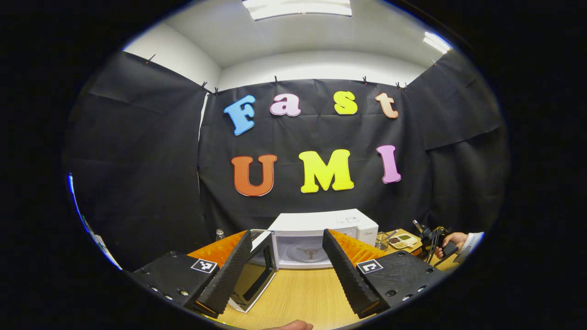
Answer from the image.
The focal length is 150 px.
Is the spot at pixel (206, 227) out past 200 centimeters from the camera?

no

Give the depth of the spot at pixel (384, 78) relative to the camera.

Close to 96.2 centimeters.

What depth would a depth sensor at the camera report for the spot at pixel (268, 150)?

Close to 94.0 centimeters.

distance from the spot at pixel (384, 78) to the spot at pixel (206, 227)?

Best guess: 215.2 centimeters.

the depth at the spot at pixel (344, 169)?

Depth: 86.7 centimeters.

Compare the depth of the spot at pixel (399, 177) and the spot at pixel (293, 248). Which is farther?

My answer is the spot at pixel (399, 177).

